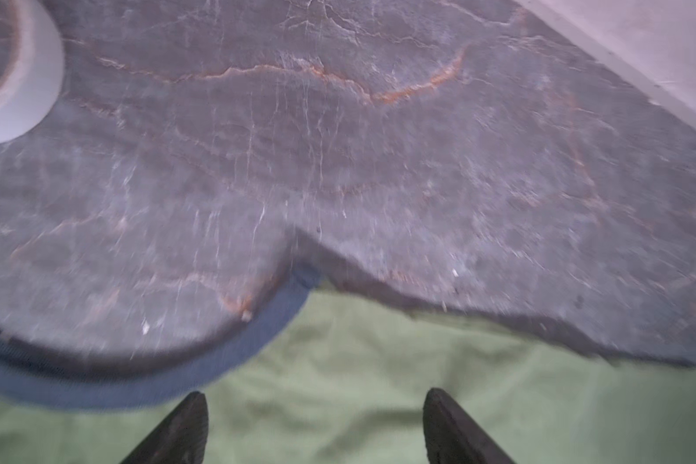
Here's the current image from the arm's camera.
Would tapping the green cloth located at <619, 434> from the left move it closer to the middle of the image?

no

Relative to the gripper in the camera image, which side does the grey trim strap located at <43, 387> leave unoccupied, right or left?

right

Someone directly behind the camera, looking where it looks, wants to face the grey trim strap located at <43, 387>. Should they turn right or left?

left

